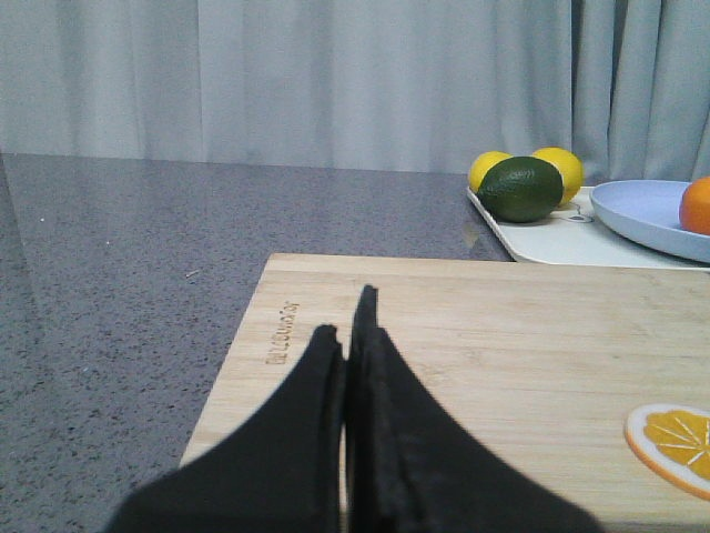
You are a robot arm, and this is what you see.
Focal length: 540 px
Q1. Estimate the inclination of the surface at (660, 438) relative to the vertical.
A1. About 88°

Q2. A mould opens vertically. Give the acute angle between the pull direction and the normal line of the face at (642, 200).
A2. About 60°

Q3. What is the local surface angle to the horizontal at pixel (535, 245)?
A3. About 1°

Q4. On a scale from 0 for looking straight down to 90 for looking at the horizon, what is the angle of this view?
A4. About 67°

